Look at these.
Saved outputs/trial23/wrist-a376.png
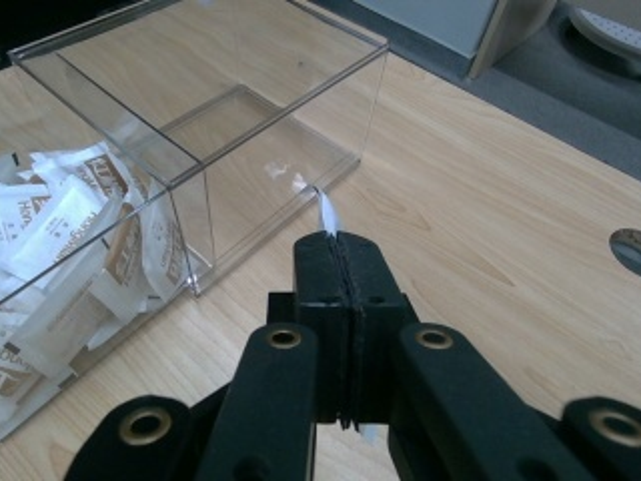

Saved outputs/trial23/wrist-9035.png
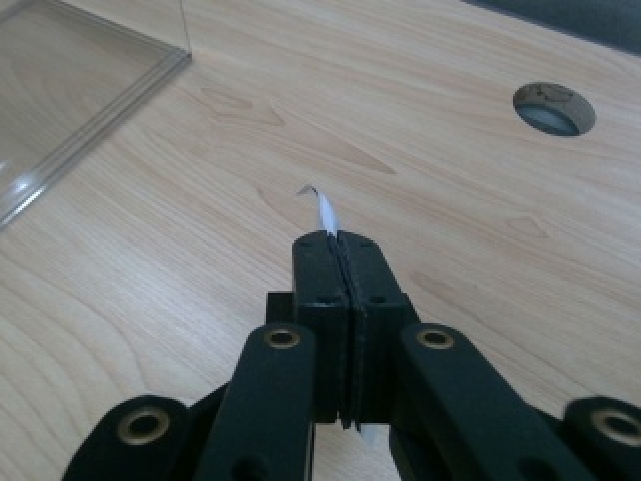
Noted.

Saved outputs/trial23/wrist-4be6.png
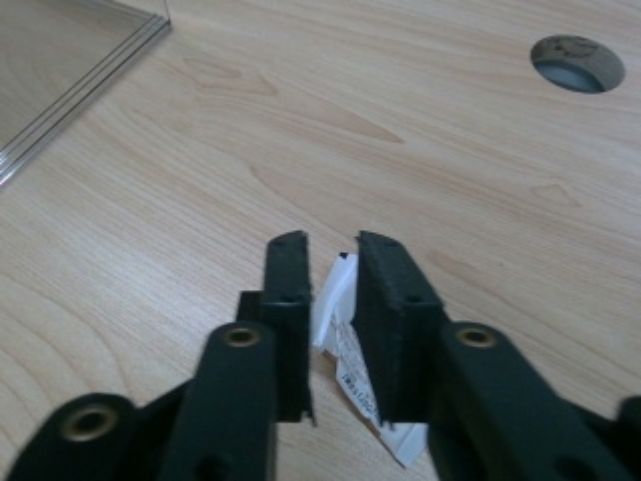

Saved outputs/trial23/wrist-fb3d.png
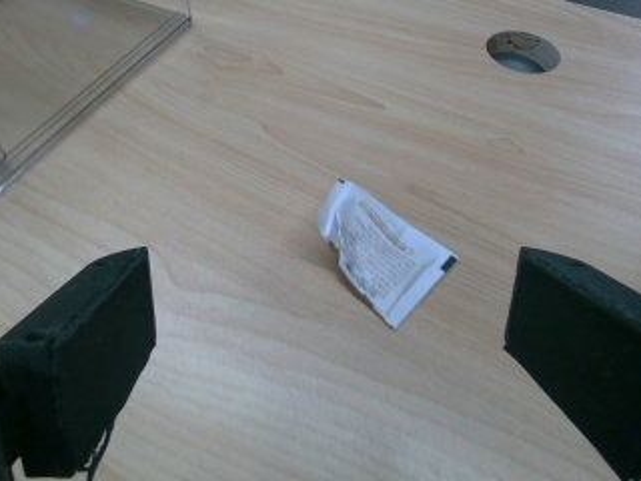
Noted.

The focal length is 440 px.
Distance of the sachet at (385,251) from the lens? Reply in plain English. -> The image puts the sachet at (385,251) at a depth of 19.5 cm.
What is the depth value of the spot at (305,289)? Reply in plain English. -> The range from the camera to the spot at (305,289) is 19.8 cm.
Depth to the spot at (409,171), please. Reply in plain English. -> Along the camera's viewing axis, the spot at (409,171) is 24.2 cm out.
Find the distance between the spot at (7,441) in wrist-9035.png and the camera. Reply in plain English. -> The scene depth at the spot at (7,441) in wrist-9035.png is 16.1 cm.
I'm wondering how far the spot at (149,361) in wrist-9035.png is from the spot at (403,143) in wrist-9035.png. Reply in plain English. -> distance from the spot at (403,143) in wrist-9035.png to the spot at (149,361) in wrist-9035.png is roughly 17.9 cm
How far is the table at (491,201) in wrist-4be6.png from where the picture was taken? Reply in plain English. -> The image puts the table at (491,201) in wrist-4be6.png at a depth of 20.1 cm.
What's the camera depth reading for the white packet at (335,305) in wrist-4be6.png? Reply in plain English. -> Relative to the camera, the white packet at (335,305) in wrist-4be6.png sits at a depth of 13.8 cm.
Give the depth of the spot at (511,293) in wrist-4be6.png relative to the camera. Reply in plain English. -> The estimated depth of the spot at (511,293) in wrist-4be6.png from the camera is 17.8 cm.
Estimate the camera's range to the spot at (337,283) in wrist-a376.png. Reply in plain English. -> The range from the camera to the spot at (337,283) in wrist-a376.png is 9.0 cm.
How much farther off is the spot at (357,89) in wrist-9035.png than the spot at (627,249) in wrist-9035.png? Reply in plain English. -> The additional distance from the camera to the spot at (357,89) in wrist-9035.png, beyond the spot at (627,249) in wrist-9035.png, is 5.5 cm.
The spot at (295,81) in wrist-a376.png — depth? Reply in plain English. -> The scene depth at the spot at (295,81) in wrist-a376.png is 38.1 cm.
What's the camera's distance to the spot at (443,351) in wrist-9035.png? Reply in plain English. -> The camera sees the spot at (443,351) in wrist-9035.png at a depth of 7.1 cm.
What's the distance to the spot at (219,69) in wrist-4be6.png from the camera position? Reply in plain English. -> In camera coordinates, the spot at (219,69) in wrist-4be6.png has a depth of 24.1 cm.
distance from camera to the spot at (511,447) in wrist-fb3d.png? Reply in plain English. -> Seen from the camera, the spot at (511,447) in wrist-fb3d.png lies at a depth of 16.8 cm.
